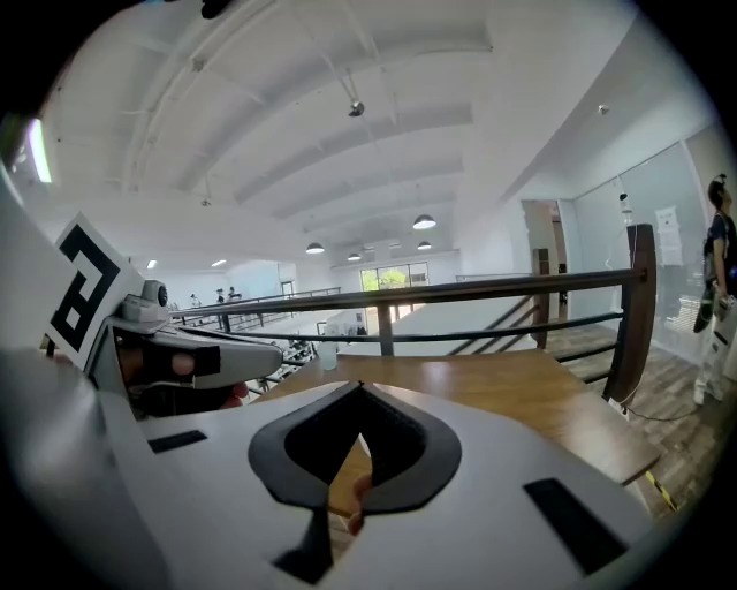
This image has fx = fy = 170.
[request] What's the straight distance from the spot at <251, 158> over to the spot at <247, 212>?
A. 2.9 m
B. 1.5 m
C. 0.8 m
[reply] B.
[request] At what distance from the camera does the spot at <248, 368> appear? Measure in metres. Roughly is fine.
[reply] 0.1 m.
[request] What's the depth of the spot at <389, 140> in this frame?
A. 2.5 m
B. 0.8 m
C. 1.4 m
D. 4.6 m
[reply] A.
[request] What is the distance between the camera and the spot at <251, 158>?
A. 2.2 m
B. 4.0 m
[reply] A.
